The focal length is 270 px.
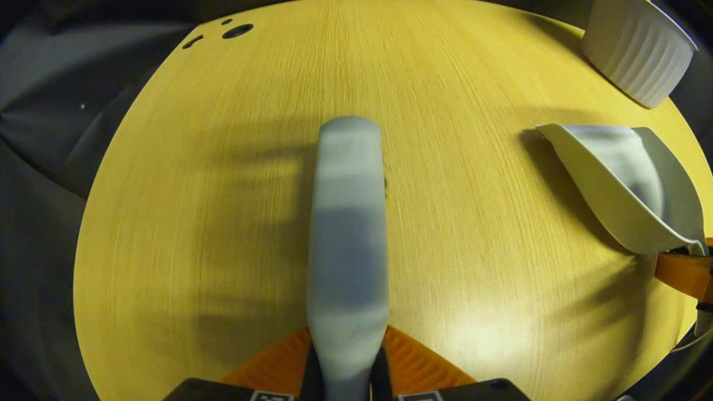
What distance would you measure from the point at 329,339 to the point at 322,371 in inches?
0.74

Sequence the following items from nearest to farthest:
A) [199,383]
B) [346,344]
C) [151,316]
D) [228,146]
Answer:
[199,383] < [346,344] < [151,316] < [228,146]

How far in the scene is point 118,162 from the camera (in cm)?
22.9

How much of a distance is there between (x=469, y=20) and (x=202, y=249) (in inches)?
19.54

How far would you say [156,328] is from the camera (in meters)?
0.149

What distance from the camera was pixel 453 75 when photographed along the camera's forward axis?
244mm

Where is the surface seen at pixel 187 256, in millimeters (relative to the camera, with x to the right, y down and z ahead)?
(-133, 50, 177)

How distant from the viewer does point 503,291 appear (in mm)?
155

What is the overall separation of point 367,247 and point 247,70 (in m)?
0.291

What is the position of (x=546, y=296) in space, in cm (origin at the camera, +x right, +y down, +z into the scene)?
(14.0, 7.8, 14.8)

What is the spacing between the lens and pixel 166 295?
16.3 centimetres

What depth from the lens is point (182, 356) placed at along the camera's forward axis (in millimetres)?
140

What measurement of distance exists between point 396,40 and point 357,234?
0.975ft

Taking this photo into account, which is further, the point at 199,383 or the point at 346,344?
the point at 346,344

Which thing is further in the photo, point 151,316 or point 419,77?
point 419,77

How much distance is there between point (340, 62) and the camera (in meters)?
0.262

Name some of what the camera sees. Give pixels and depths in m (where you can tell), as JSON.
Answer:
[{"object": "wooden desktop", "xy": [209, 192], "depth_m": 0.201}, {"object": "dustpan", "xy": [623, 180]}, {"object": "small white broom", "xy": [347, 234], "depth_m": 0.118}, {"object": "bin", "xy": [636, 50]}]

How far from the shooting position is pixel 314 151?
211 millimetres
